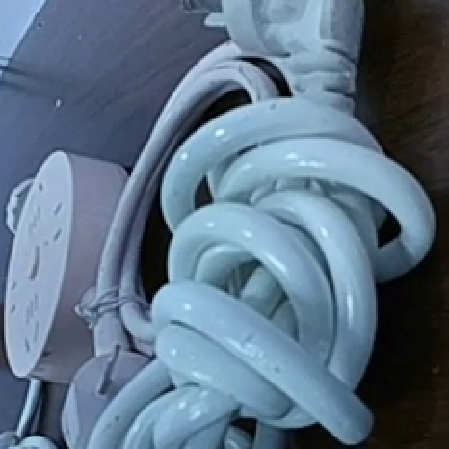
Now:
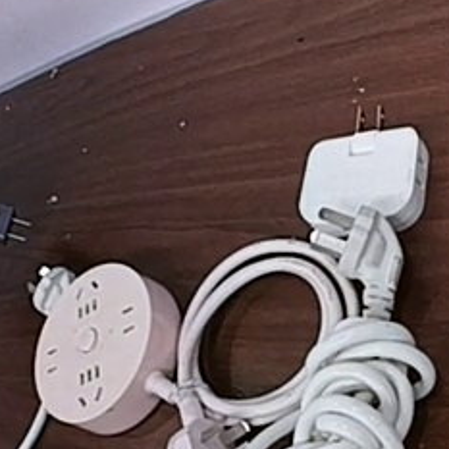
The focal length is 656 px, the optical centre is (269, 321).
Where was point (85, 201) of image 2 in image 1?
[77, 92]
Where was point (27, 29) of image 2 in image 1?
out of view
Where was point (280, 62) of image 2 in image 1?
out of view
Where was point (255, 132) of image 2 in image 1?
out of view
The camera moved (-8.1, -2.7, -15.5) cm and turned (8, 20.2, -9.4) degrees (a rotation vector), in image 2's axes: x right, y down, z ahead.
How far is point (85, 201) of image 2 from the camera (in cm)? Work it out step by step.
Same point in image 1: (77, 92)
Lens distortion: too large to triangulate
Estimated depth: about 48.9 cm
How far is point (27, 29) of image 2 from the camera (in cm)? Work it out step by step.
Same point in image 1: out of view, so can't triangulate
Estimated depth: about 60.8 cm
